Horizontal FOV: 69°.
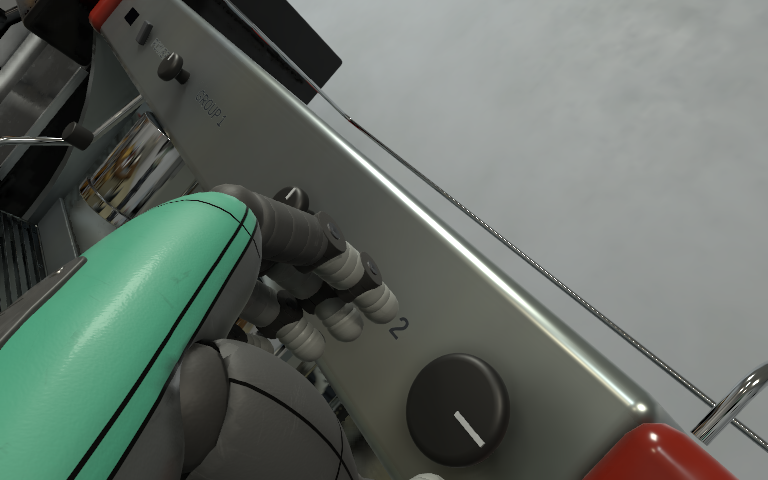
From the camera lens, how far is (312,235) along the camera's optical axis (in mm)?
168

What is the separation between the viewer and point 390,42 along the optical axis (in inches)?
53.07

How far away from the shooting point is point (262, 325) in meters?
0.21

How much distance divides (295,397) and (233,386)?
0.49 inches

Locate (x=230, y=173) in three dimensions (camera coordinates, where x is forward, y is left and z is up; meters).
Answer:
(0.416, 0.115, 0.050)

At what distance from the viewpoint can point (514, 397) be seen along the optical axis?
8.98 inches

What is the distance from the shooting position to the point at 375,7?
4.744ft

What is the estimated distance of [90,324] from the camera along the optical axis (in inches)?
3.34

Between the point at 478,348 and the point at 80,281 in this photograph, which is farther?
the point at 478,348

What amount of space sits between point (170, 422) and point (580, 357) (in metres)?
0.18

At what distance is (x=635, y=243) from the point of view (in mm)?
817

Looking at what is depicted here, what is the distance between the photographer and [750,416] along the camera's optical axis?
65.7 centimetres

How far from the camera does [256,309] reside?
0.656 ft

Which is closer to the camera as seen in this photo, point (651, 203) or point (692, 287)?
point (692, 287)

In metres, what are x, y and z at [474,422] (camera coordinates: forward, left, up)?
(0.209, -0.034, -0.069)

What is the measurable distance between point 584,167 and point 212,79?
0.64 m

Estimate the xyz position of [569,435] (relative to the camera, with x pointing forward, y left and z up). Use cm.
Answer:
(21.1, -7.0, -7.4)

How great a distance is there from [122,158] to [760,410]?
75.5 cm

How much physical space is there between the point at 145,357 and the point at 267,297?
0.12 metres

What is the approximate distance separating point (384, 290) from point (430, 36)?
117.9 centimetres

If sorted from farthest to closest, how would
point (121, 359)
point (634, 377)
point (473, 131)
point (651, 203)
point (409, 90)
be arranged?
point (409, 90) → point (473, 131) → point (651, 203) → point (634, 377) → point (121, 359)

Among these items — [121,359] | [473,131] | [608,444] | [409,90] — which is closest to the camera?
[121,359]

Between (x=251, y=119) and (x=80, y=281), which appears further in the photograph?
(x=251, y=119)
